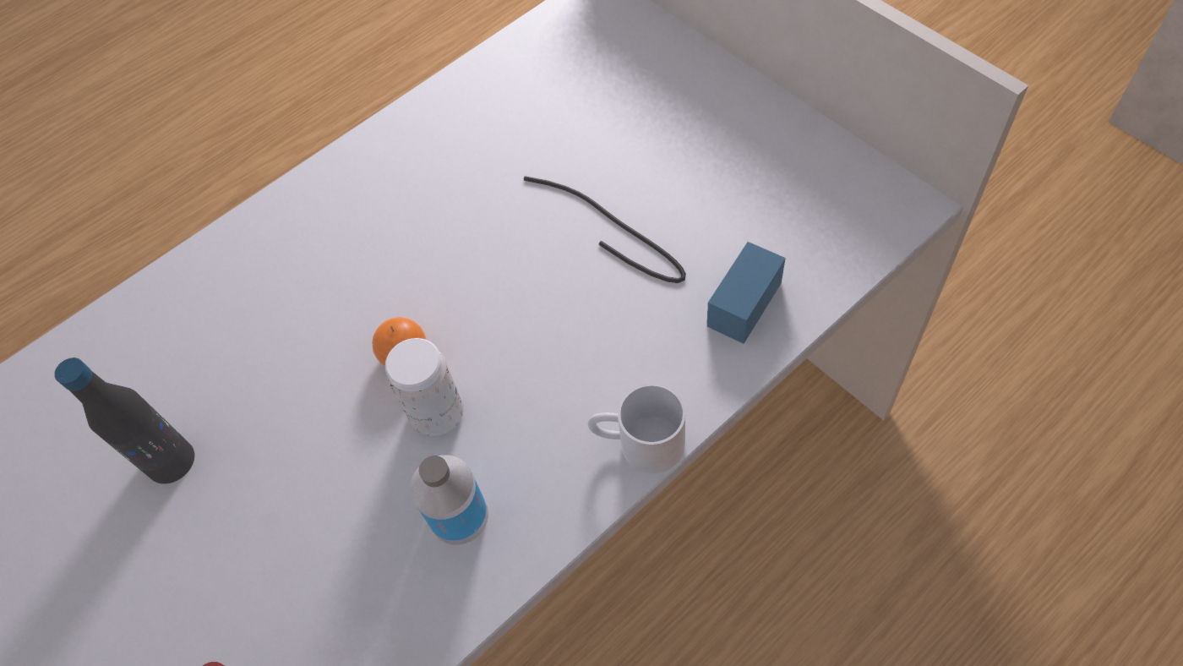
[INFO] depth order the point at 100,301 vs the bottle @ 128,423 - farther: point at 100,301
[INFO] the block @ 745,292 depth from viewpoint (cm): 117.8
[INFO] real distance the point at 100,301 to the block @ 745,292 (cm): 87.1
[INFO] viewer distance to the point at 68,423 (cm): 122.2
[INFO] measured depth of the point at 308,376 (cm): 123.0
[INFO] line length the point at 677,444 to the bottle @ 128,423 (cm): 60.4
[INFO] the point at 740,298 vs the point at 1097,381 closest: point at 740,298
